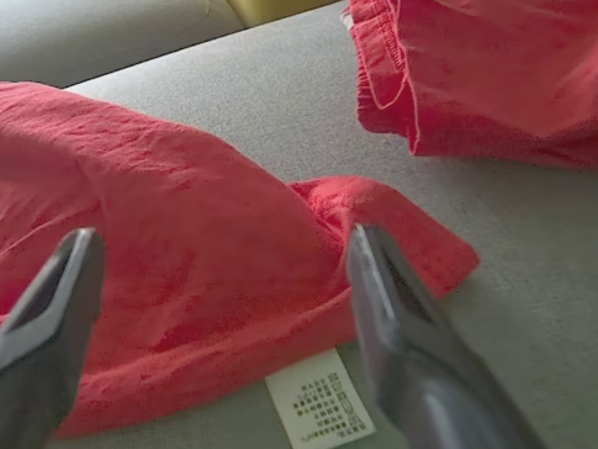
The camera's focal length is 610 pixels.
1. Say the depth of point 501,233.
238 mm from the camera.
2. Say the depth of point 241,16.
640 mm from the camera.
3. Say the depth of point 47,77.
593 mm from the camera.
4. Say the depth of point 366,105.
265 mm from the camera.
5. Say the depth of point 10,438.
67 mm from the camera.
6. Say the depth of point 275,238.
217 mm from the camera.
